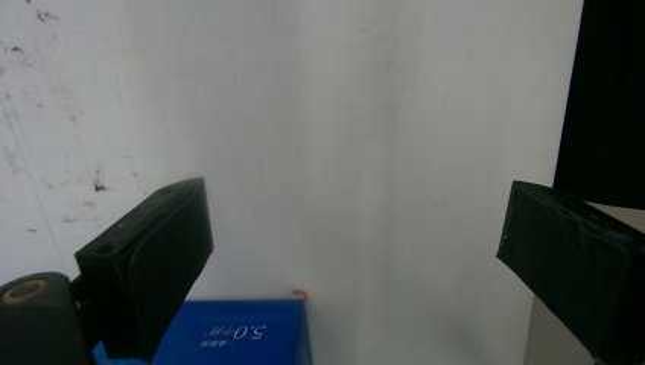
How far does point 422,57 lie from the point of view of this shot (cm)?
about 16.3 centimetres
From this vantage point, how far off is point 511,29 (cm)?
about 15.8 centimetres
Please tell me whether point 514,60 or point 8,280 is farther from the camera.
point 8,280
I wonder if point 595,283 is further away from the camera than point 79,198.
no
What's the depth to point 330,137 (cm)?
about 17.8 centimetres
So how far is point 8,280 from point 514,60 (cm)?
about 33.2 centimetres
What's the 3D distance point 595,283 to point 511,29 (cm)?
about 13.8 centimetres
